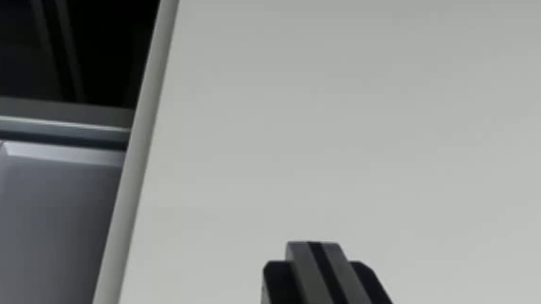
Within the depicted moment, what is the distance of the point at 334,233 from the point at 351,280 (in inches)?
12.84

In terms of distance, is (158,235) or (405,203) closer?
(158,235)

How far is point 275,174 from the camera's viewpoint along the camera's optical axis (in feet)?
1.612

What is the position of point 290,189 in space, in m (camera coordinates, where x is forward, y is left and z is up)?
(0.485, -0.013, -0.029)

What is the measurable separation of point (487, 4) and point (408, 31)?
0.282 feet

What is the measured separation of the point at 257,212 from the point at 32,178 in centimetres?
23.5

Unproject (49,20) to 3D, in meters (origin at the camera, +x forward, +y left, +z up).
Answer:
(0.930, 0.325, 0.194)

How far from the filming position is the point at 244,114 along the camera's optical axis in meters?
0.522

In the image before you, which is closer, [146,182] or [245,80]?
[146,182]

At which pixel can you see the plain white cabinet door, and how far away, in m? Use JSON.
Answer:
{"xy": [440, 104], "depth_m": 0.552}

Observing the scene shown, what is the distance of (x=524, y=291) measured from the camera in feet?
1.519

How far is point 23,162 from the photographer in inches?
22.98

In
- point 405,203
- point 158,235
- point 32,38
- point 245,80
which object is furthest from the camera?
point 32,38

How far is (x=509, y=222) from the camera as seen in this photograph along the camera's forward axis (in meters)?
0.493

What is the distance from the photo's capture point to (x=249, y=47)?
565 millimetres

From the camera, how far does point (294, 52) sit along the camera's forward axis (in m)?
0.568

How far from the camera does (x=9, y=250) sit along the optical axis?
0.529 metres

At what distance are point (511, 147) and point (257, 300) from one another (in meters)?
0.245
